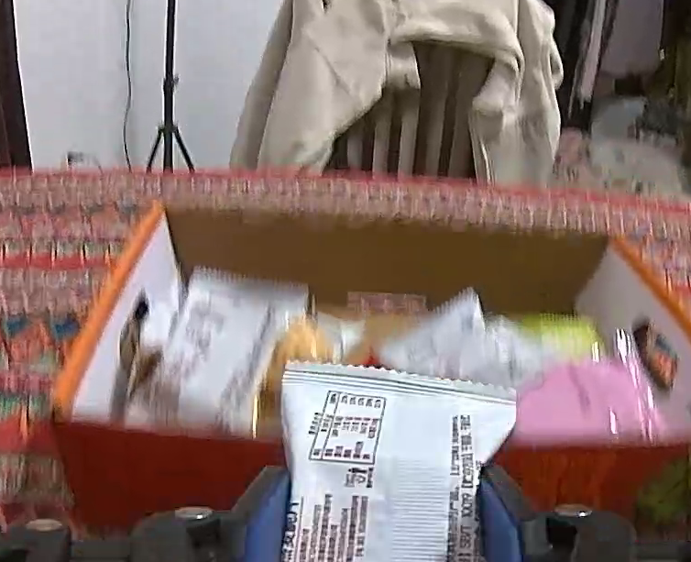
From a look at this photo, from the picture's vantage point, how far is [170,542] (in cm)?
8.9

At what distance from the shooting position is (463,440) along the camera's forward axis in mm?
146

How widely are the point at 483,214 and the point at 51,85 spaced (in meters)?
1.085

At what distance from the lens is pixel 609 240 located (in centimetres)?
47.9

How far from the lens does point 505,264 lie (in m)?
0.484

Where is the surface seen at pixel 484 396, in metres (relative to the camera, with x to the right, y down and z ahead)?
(0.032, 0.026, 0.153)

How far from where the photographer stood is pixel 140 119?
1.831m

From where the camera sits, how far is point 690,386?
1.151 feet

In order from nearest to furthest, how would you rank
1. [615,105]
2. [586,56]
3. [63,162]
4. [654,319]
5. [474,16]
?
[654,319], [474,16], [63,162], [586,56], [615,105]

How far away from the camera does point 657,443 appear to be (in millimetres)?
272

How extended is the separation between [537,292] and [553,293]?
0.013 meters

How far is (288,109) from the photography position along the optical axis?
1.209m

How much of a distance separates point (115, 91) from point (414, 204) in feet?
4.258

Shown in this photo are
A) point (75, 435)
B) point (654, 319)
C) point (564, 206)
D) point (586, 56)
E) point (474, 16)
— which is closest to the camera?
point (75, 435)

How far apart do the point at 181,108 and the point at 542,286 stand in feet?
5.138

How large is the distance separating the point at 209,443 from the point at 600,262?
1.105ft

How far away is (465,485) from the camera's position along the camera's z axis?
0.139 meters

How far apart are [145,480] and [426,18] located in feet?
3.576

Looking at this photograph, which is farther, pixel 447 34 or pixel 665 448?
pixel 447 34

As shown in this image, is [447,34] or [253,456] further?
[447,34]

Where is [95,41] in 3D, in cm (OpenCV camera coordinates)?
(-61.4, -58.7, 153.1)

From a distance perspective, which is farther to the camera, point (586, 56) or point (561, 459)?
point (586, 56)

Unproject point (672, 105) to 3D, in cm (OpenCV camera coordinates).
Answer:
(193.9, -107.3, 369.3)
